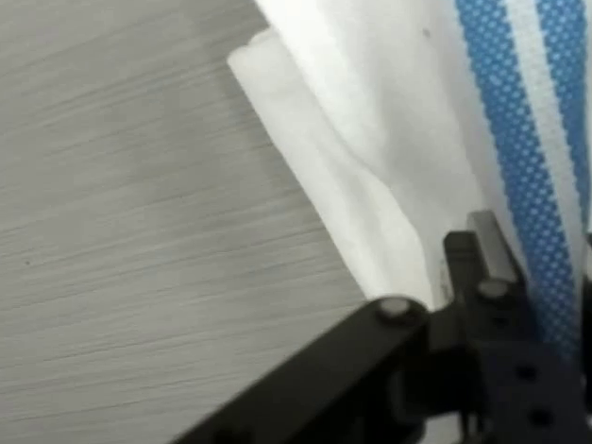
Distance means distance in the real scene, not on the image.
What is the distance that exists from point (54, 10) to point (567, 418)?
217 millimetres

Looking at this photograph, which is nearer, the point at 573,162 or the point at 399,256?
the point at 573,162

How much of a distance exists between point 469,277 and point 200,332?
0.170 m

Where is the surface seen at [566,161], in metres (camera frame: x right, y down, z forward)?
(0.050, -0.011, 0.124)

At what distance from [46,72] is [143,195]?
0.054 metres

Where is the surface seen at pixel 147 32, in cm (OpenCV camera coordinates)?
(-4.8, -6.3, 23.4)

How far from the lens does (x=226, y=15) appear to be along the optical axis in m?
0.222

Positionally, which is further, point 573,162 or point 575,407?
point 573,162

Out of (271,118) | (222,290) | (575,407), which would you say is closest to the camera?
(575,407)

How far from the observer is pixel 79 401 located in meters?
0.332

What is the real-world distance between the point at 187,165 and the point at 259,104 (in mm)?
45

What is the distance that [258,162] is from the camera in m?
0.242

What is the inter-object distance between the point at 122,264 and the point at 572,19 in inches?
8.31

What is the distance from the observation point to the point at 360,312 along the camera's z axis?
120 mm

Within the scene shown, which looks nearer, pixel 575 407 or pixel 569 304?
pixel 575 407

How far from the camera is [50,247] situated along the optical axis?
0.967 feet

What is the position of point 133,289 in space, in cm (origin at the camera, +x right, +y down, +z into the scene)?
(-6.4, 2.7, 29.0)

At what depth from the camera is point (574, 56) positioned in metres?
0.120

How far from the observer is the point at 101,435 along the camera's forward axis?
0.338 metres

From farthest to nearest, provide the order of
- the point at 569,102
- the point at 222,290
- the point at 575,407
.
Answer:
the point at 222,290 > the point at 569,102 > the point at 575,407

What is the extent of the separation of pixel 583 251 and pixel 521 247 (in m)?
0.012

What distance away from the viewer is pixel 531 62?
12.0cm

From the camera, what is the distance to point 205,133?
0.245 m
